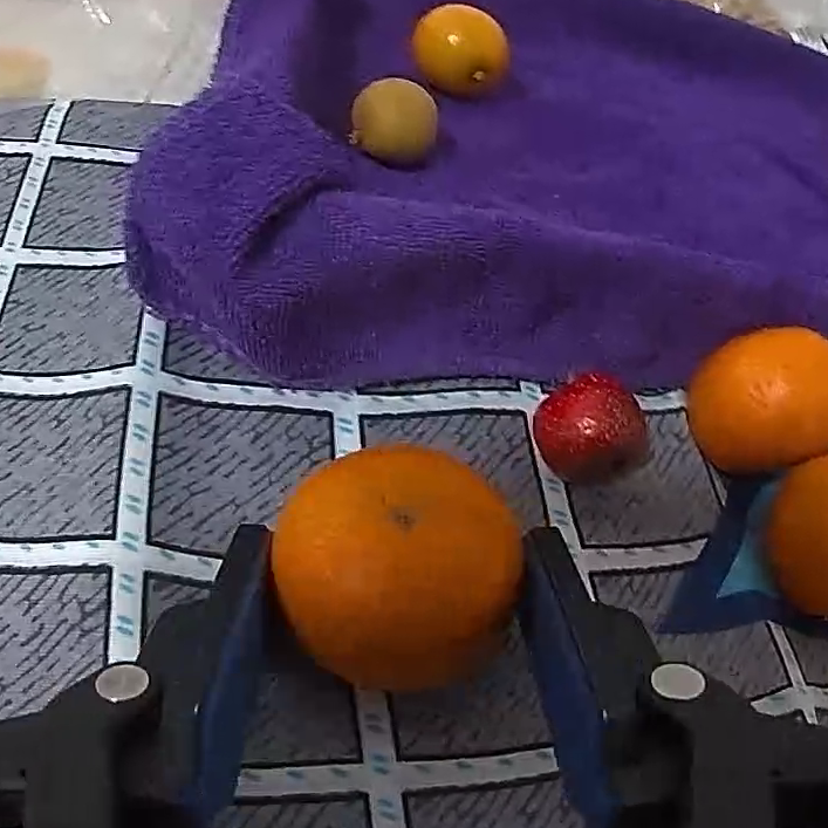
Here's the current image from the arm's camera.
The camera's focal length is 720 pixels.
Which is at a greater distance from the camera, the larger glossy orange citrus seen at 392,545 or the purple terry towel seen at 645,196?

the purple terry towel

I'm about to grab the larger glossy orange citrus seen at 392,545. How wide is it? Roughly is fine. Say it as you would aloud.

four centimetres

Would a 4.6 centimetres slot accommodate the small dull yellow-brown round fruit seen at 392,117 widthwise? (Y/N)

Y

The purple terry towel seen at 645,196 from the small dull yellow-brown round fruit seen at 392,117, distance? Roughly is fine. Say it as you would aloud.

nine centimetres

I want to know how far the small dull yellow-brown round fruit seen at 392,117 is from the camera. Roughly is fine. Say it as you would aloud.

nineteen centimetres

